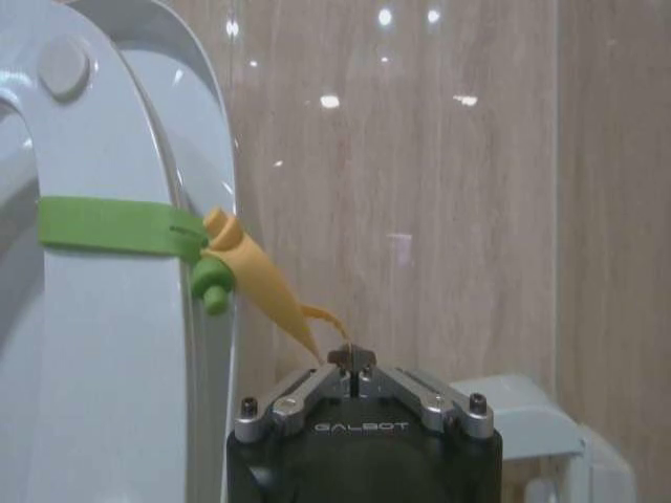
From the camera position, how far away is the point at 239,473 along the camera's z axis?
11.4 cm

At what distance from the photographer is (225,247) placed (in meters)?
0.170

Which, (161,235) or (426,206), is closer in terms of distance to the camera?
(161,235)

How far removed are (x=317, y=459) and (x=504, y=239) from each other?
0.451 meters

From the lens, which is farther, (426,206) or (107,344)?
(426,206)

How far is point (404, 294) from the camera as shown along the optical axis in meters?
0.504

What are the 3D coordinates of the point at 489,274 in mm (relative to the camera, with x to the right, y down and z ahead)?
(219, 22, 488)

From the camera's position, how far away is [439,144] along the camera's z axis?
19.92 inches

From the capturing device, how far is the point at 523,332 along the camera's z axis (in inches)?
18.78

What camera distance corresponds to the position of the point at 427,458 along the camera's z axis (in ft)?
0.384

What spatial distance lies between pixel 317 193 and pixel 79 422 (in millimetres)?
402

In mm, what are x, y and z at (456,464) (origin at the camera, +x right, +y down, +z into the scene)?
(41, 54, 115)

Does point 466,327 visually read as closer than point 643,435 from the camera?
No

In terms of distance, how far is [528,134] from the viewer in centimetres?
48.7

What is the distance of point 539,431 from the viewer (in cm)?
34.0

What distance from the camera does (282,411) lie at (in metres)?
0.130

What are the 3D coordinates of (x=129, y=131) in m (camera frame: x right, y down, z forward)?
(-0.116, -0.051, 0.188)

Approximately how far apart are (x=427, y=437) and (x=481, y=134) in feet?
1.480

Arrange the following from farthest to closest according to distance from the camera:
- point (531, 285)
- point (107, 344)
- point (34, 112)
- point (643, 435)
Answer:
1. point (531, 285)
2. point (643, 435)
3. point (34, 112)
4. point (107, 344)

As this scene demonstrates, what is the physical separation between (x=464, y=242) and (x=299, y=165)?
265mm

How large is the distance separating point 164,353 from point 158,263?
0.033 metres

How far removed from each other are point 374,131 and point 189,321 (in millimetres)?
413

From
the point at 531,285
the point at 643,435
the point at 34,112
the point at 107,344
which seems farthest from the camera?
the point at 531,285
